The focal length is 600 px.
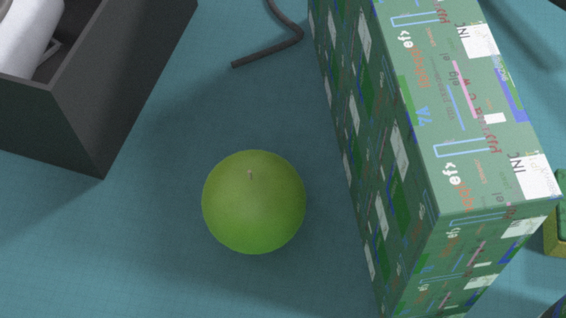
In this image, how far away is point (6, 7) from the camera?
47.0cm

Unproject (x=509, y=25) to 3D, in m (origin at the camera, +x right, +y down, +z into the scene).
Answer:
(0.209, -0.123, 0.557)

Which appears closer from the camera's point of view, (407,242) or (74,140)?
(407,242)

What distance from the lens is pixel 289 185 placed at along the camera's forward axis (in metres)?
0.412

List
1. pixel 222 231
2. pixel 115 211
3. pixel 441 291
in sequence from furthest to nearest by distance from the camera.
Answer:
pixel 115 211 > pixel 222 231 > pixel 441 291

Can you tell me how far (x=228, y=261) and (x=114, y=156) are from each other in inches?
5.21

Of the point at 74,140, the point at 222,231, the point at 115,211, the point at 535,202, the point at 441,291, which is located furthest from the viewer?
the point at 115,211

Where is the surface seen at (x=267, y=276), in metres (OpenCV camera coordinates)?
(-0.011, 0.086, 0.443)

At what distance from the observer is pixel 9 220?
1.547 ft

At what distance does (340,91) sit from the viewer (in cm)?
44.8

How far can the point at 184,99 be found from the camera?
52.5 centimetres

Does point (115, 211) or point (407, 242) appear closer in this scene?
point (407, 242)

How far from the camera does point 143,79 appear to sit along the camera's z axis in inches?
20.02

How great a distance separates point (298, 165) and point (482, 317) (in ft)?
0.584

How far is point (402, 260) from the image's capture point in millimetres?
329

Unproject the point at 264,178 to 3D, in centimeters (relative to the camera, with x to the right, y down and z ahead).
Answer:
(-1.3, 1.3, 40.6)

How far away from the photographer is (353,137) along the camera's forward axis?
0.421 metres

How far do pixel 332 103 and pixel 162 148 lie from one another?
145 millimetres

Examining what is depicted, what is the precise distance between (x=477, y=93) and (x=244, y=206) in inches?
6.97

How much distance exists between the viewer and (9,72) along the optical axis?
471 millimetres

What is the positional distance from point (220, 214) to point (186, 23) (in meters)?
0.233

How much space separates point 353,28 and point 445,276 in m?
0.154
